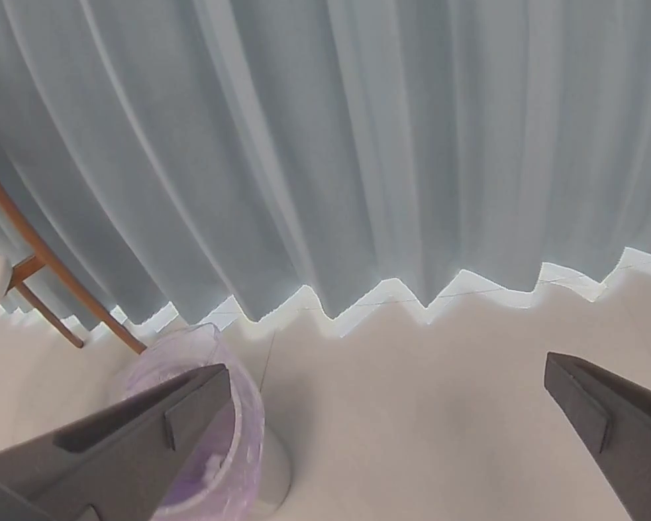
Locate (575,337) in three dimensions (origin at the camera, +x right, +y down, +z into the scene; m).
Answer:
(0.474, 0.169, 0.562)

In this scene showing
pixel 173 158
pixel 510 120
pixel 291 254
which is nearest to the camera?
pixel 510 120

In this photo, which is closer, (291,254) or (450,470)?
(450,470)

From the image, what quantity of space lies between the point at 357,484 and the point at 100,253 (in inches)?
26.30

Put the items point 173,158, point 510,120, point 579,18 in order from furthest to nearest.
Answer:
point 173,158 → point 510,120 → point 579,18

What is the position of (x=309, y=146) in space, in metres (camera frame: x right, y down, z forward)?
(-0.029, -0.185, 0.547)

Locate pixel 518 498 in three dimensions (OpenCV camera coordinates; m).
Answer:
(0.270, 0.376, 0.425)

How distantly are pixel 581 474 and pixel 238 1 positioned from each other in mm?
858

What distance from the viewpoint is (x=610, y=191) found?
0.500 m

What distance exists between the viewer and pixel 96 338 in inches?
33.44

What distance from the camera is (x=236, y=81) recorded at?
18.26 inches

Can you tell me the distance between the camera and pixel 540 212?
1.781ft

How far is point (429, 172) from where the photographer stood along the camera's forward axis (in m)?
0.526

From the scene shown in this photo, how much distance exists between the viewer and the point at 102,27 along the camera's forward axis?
0.408 meters

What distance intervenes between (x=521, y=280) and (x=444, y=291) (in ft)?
0.582

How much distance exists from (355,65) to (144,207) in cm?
49.2

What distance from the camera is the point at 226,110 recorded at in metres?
0.541

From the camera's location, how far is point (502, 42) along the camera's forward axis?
0.357 meters

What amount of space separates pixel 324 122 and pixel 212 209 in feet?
0.908

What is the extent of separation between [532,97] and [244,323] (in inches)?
30.61

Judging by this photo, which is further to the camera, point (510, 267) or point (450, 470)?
point (510, 267)

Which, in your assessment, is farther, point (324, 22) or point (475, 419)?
point (475, 419)

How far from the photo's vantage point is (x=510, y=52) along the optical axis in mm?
363
